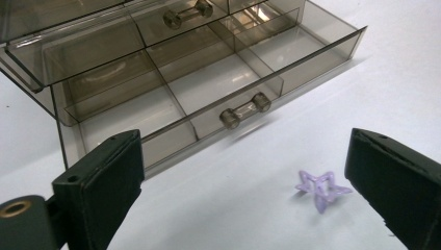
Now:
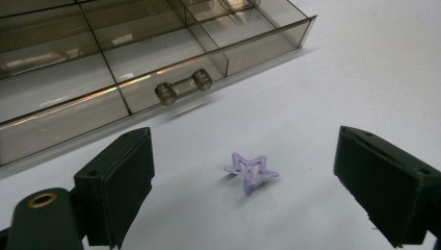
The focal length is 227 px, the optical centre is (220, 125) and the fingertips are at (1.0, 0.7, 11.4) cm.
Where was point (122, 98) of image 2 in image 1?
[191, 126]
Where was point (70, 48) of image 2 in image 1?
[139, 85]
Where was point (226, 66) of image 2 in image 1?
[280, 86]
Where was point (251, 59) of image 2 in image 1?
[303, 77]
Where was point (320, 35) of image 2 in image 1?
[370, 43]
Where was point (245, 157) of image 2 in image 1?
[313, 174]
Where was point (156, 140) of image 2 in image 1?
[224, 162]
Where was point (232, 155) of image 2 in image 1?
[299, 173]
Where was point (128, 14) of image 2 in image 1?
[185, 49]
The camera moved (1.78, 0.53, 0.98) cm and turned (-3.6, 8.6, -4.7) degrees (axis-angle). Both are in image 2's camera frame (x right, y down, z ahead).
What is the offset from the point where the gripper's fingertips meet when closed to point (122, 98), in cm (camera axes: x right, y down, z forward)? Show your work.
In image 1: (191, 126)
Lens distortion: small
Corrected for the turn = (191, 126) rotated by (3.6, -8.6, 4.7) degrees = (156, 108)
Parallax in x = 156 - 122 = 34 px
Pixels from centre = 156 - 220 = -64 px
Depth = (focal length * move right - pixels from centre * move ahead) / parallax = (227 * 1.78 - (-64) * 0.98) / 34 = (404.06 - (-62.72)) / 34 = 466.78 / 34 = 13.7 cm
Right of the camera = (x - centre x) * depth / focal length = (122 - 220) * 13.7 / 227 = -5.9 cm
Down from the camera = (y - centre y) * depth / focal length = (98 - 125) * 13.7 / 227 = -1.6 cm
From the fingertips = (right, down, depth) - fingertips = (-5.9, -1.6, 13.7) - (1.0, 0.7, 11.4) = (-6.9, -2.3, 2.3) cm
If I closed now, would that point be between the fingertips? no
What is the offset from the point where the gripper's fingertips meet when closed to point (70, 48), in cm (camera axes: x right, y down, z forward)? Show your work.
In image 1: (139, 85)
Lens distortion: small
Corrected for the turn = (139, 85) rotated by (3.6, -8.6, 4.7) degrees = (101, 58)
Parallax in x = 101 - 70 = 31 px
Pixels from centre = 101 - 220 = -119 px
Depth = (focal length * move right - pixels from centre * move ahead) / parallax = (227 * 1.78 - (-119) * 0.98) / 31 = (404.06 - (-116.62)) / 31 = 520.68 / 31 = 16.8 cm
Right of the camera ≈ -11.3 cm
Down from the camera ≈ -5.8 cm
From the fingertips = (right, down, depth) - fingertips = (-11.3, -5.8, 16.8) - (1.0, 0.7, 11.4) = (-12.3, -6.5, 5.4) cm
If I closed now, would that point be between the fingertips? no
